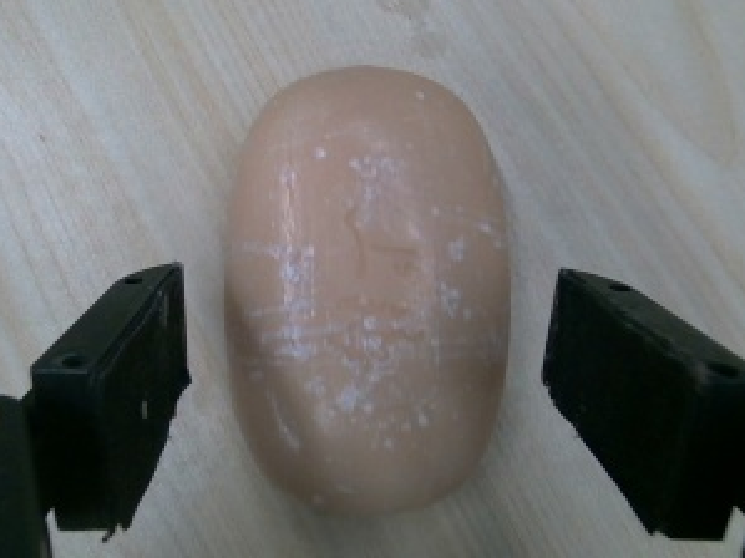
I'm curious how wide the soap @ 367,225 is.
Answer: The soap @ 367,225: about 5.7 cm.
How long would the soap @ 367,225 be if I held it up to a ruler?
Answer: Roughly 9.0 cm at its longest.
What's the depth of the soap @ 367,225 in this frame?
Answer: 10.4 cm.
